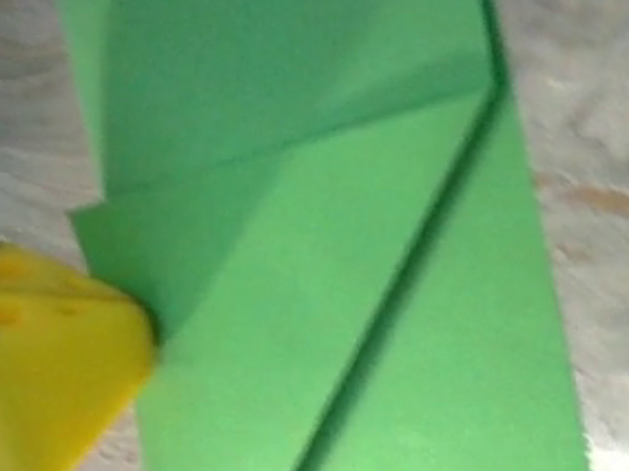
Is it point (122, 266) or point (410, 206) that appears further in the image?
point (122, 266)

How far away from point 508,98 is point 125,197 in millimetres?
91

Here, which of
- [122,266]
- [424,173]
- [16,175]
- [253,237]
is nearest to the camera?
[424,173]

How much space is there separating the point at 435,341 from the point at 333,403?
27 mm

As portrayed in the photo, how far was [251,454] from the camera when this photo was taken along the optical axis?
170mm

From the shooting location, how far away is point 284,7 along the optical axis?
140 mm

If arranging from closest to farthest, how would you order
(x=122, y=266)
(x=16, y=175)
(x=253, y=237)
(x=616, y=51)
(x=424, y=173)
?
(x=616, y=51) < (x=424, y=173) < (x=253, y=237) < (x=122, y=266) < (x=16, y=175)

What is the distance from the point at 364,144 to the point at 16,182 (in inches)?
4.29

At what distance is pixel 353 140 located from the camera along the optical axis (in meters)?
0.136

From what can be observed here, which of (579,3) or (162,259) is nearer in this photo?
(579,3)

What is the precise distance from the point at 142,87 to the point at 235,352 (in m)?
0.054

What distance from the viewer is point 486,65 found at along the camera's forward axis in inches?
4.59

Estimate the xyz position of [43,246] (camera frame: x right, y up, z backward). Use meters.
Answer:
(-0.063, -0.002, -0.209)

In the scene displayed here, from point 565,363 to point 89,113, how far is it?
0.114 m

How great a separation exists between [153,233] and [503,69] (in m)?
0.083

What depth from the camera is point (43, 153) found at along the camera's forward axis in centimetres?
20.1

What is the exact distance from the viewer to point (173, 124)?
0.166 m

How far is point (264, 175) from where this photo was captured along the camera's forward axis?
0.496 ft

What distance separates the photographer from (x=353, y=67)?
0.436 ft

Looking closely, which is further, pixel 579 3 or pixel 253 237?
pixel 253 237

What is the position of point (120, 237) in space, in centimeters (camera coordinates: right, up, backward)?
(-3.8, 0.0, -17.7)

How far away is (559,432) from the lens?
0.397 ft

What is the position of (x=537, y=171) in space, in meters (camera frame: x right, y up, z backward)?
(0.030, 0.009, -0.115)
